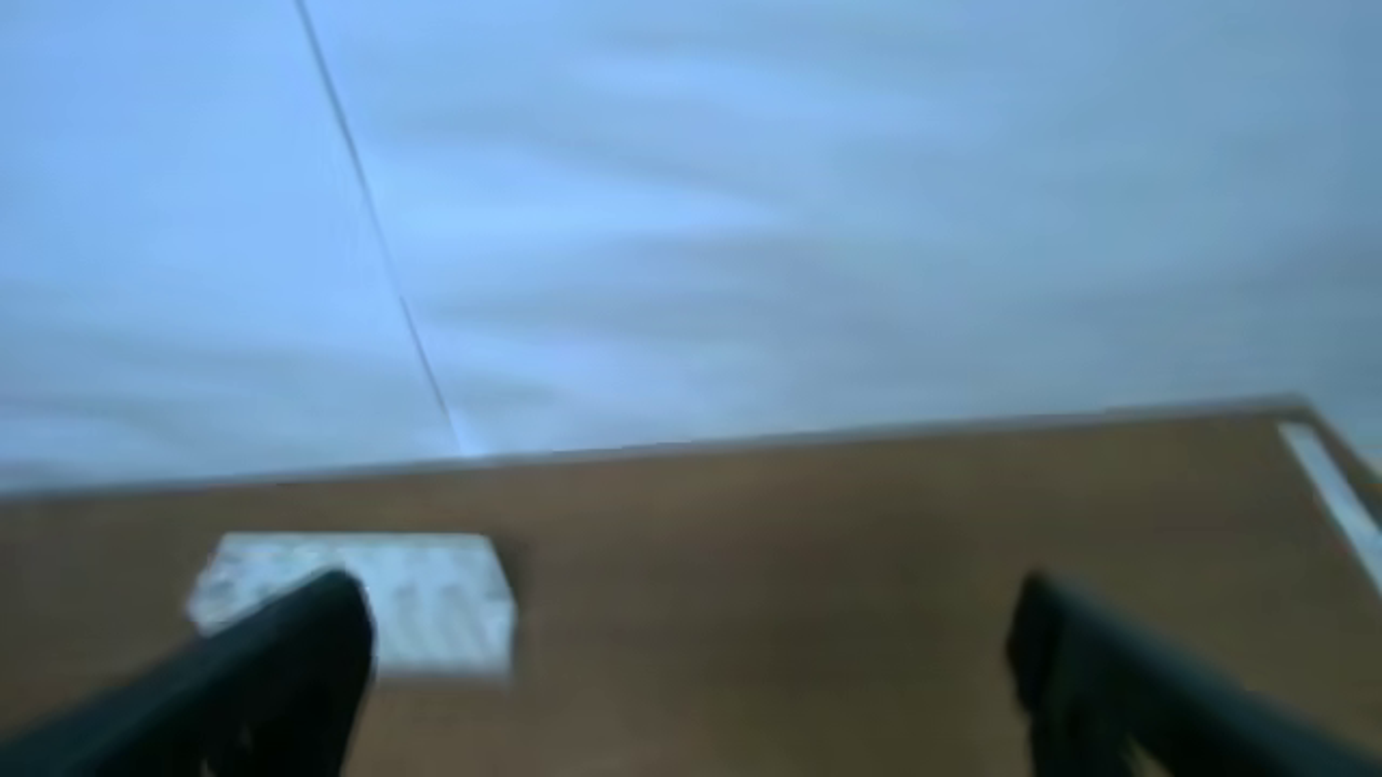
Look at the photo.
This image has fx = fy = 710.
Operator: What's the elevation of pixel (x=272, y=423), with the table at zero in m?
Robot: 0.050 meters
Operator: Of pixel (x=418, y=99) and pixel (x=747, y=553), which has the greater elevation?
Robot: pixel (x=418, y=99)
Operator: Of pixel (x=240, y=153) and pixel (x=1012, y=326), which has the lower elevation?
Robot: pixel (x=1012, y=326)
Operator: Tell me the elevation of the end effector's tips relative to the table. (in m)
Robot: 0.383 meters
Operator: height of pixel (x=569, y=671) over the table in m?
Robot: 0.000 meters
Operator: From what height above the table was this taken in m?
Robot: 0.473 meters
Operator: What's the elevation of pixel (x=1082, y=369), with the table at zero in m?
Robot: 0.062 meters
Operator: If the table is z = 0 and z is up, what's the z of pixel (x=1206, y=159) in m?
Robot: 0.252 meters
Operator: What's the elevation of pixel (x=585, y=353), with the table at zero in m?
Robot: 0.107 meters
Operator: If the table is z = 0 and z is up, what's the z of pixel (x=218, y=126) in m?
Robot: 0.293 meters
